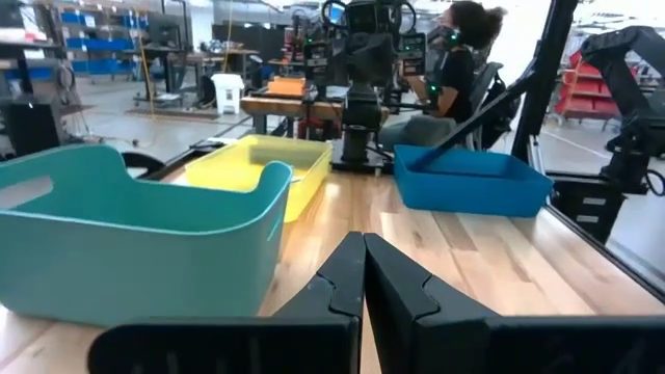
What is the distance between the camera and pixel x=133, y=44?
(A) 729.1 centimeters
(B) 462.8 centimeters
(B)

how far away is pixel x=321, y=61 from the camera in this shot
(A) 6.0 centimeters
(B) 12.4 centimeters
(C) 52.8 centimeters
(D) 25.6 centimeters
(C)

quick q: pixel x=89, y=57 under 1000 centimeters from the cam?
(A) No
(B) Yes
(B)

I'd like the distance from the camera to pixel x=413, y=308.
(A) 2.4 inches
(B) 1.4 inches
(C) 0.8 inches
(A)

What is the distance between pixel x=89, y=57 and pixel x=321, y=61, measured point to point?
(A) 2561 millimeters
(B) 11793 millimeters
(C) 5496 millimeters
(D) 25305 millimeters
(C)

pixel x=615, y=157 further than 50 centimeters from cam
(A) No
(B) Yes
(B)

